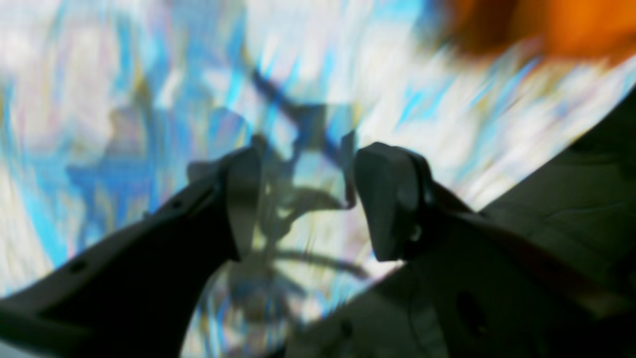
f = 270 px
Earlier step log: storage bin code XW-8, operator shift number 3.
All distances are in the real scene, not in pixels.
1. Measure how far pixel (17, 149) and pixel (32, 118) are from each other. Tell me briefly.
roughly 22mm
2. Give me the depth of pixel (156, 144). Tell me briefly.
Estimated at 141mm.
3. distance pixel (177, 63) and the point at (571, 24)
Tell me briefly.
Best guess: 196mm.
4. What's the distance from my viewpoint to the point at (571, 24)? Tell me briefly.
Close to 135mm.
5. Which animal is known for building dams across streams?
Beavers are known for building dams across streams.
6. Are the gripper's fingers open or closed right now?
Partly open
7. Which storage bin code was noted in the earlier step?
The storage bin code was XW-8.
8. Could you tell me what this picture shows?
Two dark gripper fingers reach over a blurry white and blue patterned surface, with something orange at the top right and a dark area at the lower right.
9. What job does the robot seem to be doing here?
Unclear, perhaps reaching toward the patterned surface
